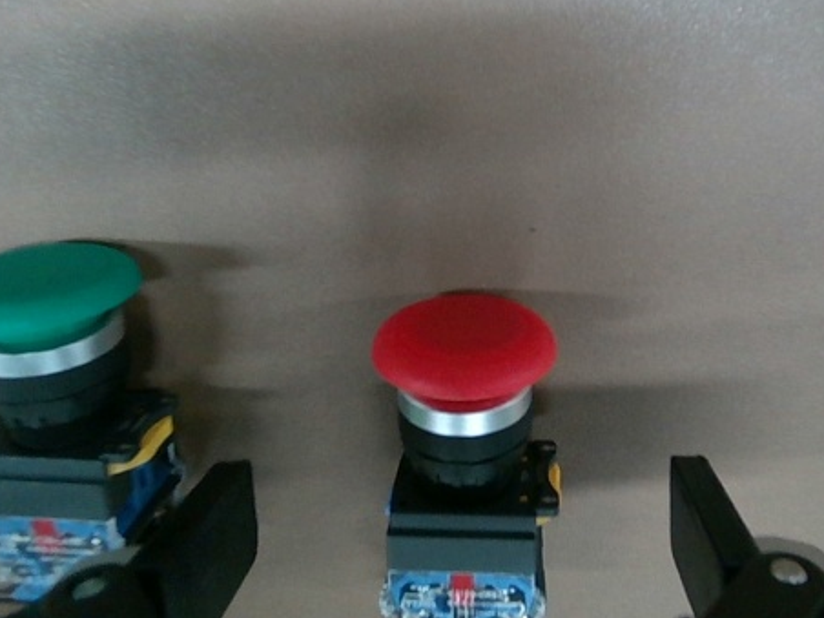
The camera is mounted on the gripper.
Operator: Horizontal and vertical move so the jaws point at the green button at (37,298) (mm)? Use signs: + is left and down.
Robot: [89, -44]
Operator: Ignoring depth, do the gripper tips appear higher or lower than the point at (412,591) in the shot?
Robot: higher
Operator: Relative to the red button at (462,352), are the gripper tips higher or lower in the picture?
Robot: lower
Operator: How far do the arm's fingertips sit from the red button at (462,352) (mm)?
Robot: 34
